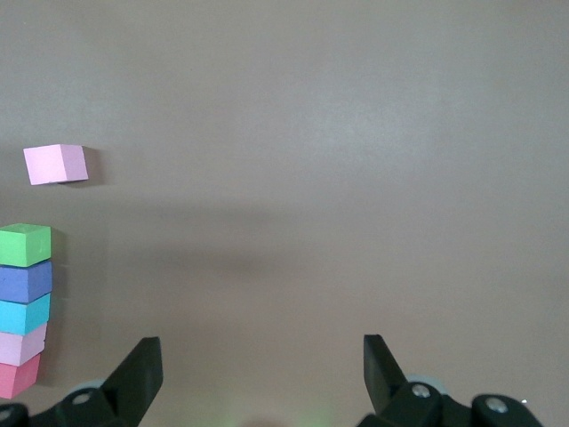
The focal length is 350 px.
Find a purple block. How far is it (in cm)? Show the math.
Location: (22, 285)
Opposite edges: (26, 268), (26, 302)
Span in pixels = 302 − 268 = 34 px
Physical span ≈ 6.1 cm
Distance = focal length × physical span / span in pixels = 350 × 6.1 / 34 = 62.8 cm
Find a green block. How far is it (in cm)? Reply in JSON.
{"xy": [24, 242], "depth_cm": 57.7}
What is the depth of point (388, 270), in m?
0.621
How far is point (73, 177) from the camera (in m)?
0.573
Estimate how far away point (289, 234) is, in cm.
61.8
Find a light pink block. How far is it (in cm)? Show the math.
Location: (52, 164)
Opposite edges: (54, 145), (57, 181)
Span in pixels = √((57 − 54)² + (181 − 145)²) = 36 px
Physical span ≈ 5.8 cm
Distance = focal length × physical span / span in pixels = 350 × 5.8 / 36 = 56.4 cm
